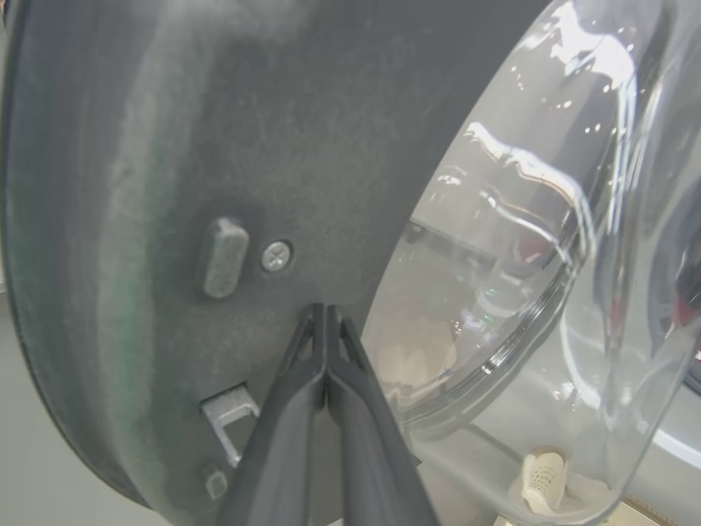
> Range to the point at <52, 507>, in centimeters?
Somewhere near 35.9cm.
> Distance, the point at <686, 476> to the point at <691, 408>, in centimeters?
Somewhere around 7.9cm.
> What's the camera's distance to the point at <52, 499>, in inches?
Depth: 14.4in.
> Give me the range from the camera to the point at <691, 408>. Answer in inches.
The camera is 14.5in from the point at <691, 408>.
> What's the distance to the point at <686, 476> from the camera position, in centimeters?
It's about 37.8cm away.
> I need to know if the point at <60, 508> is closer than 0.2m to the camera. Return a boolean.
false
